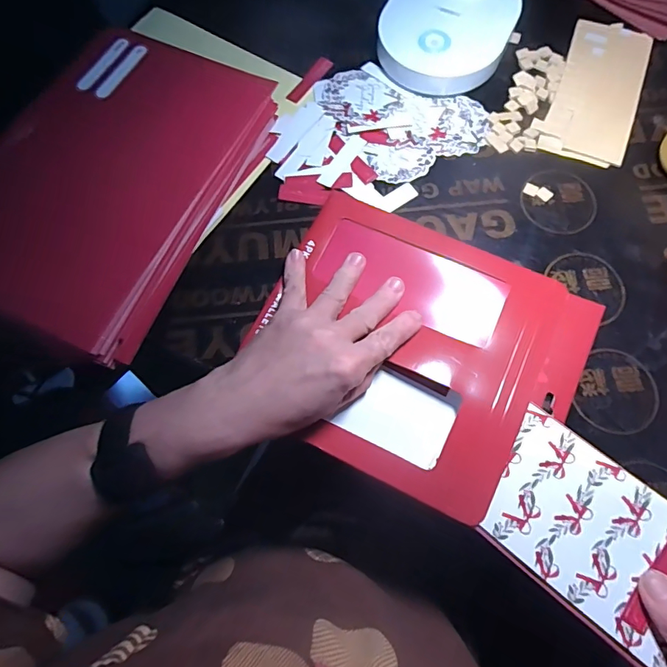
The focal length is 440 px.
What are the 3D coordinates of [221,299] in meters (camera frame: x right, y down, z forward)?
(-0.092, -0.028, 0.360)

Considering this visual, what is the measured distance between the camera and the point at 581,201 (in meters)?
0.377

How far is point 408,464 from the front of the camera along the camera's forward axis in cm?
30.5

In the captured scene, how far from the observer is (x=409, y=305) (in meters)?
0.347

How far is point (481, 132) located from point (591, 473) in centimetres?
30.0

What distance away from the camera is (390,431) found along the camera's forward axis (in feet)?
1.036

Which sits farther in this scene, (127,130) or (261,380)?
(127,130)

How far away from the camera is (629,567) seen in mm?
269

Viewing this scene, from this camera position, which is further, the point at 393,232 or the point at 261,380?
the point at 393,232

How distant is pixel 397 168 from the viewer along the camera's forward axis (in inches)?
15.51

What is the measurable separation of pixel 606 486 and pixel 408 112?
0.345 meters

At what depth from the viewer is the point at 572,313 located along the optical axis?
13.21 inches

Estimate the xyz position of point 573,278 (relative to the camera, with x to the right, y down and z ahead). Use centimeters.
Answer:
(19.3, -4.4, 35.5)

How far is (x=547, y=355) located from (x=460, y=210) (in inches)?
5.56

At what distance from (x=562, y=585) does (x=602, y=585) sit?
2.3cm

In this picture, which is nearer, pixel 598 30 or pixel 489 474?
pixel 489 474

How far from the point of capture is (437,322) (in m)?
0.344

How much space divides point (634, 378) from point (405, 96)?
1.033ft

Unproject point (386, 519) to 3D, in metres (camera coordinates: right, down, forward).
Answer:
(0.055, 0.192, 0.457)

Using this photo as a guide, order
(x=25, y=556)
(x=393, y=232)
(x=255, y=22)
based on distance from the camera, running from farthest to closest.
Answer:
(x=255, y=22), (x=393, y=232), (x=25, y=556)

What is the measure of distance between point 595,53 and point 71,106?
48.0 cm

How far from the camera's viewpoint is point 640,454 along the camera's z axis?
311 millimetres

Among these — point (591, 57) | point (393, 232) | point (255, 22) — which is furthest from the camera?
point (255, 22)
